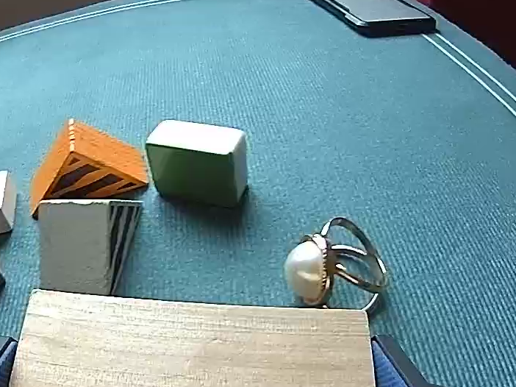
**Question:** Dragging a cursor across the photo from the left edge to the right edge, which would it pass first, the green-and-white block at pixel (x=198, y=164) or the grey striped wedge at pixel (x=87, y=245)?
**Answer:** the grey striped wedge

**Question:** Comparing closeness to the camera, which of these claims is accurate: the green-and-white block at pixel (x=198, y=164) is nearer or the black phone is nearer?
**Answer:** the green-and-white block is nearer

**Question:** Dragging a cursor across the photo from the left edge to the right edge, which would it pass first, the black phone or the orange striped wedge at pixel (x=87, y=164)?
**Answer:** the orange striped wedge

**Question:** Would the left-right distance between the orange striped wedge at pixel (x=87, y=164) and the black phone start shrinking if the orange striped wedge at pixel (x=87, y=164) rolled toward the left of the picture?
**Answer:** no

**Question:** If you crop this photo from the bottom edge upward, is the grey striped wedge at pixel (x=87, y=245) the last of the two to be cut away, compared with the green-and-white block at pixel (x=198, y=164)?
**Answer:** no

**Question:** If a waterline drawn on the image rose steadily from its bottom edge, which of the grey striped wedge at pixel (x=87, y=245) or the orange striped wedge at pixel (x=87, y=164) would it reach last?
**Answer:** the orange striped wedge

